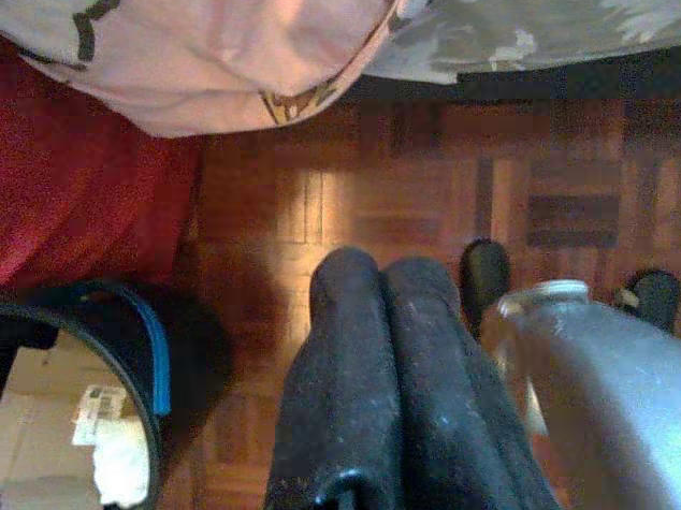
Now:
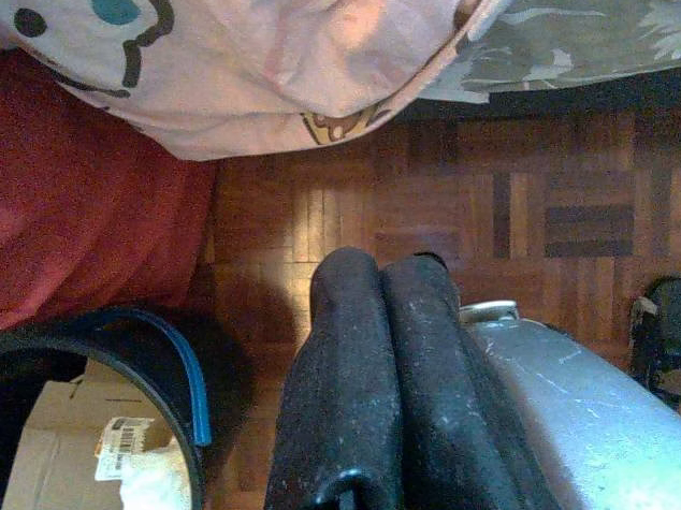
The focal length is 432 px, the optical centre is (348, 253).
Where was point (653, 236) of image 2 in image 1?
[639, 228]
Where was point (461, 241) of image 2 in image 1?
[442, 226]
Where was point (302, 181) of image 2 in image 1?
[285, 163]
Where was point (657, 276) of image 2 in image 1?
[640, 268]
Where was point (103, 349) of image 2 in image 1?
[72, 321]
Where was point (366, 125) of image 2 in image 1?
[317, 104]
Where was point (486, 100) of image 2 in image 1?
[453, 80]
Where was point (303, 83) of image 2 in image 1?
[248, 60]
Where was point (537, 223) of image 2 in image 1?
[520, 211]
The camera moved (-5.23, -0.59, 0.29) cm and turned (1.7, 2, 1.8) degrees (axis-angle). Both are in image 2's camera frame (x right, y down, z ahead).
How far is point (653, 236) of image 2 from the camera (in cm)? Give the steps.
Same point in image 1: (639, 228)
Lens distortion: small
With the camera's turn undone = (639, 228) rotated by (-1.7, -2, -1.8) degrees = (616, 233)
Shift in x = 616 − 653 = -37 px
Pixels from centre = 616 − 348 = 268 px
Depth = (focal length × move right − pixels from centre × move ahead) / shift = (432 × (-5.23) − 268 × 0.29) / (-37) = (-2259.36 − 77.72) / (-37) = -2337.08 / (-37) = 63.2 cm
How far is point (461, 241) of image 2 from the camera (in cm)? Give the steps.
Same point in image 1: (442, 226)
Lens distortion: small
With the camera's turn undone = (442, 226) rotated by (-1.7, -2, -1.8) degrees = (426, 236)
Shift in x = 426 − 461 = -35 px
Pixels from centre = 426 − 348 = 78 px
Depth = (focal length × move right − pixels from centre × move ahead) / shift = (432 × (-5.23) − 78 × 0.29) / (-35) = (-2259.36 − 22.62) / (-35) = -2281.98 / (-35) = 65.2 cm
